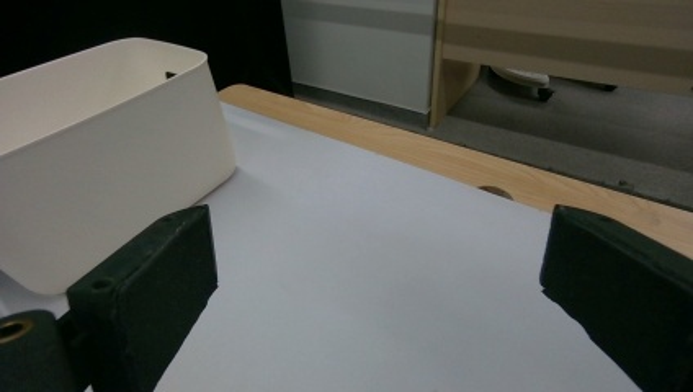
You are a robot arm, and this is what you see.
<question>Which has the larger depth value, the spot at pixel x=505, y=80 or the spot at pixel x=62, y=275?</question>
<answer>Looks like the spot at pixel x=505, y=80.</answer>
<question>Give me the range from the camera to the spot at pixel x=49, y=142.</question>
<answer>That's 10.5 in.</answer>
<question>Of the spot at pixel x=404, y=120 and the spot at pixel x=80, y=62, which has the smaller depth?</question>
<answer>The spot at pixel x=80, y=62, by the look of it.</answer>
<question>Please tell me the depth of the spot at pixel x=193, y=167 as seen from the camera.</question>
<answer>Looks like 15.3 in.</answer>
